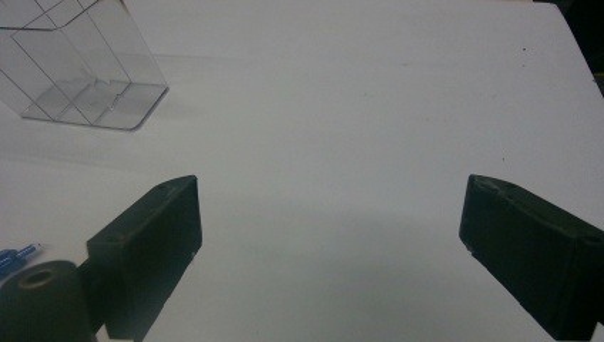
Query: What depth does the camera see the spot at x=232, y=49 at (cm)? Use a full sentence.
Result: The distance from the camera to the spot at x=232, y=49 is 31.2 centimeters.
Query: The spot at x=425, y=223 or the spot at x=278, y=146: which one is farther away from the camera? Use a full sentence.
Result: Checking the spot at x=425, y=223 against the spot at x=278, y=146, the farther from the camera turns out to be the spot at x=278, y=146.
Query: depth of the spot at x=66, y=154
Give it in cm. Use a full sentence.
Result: The spot at x=66, y=154 lies at roughly 24.4 centimeters from the camera.
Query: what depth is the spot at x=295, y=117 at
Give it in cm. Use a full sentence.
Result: Measured from the camera, the spot at x=295, y=117 is 24.1 centimeters away.
